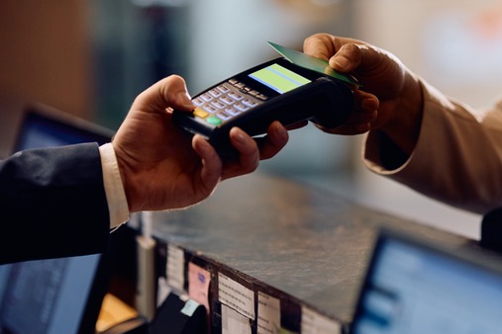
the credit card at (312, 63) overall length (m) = 0.086
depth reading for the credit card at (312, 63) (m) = 1.102
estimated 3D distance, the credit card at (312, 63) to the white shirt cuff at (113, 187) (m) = 0.199
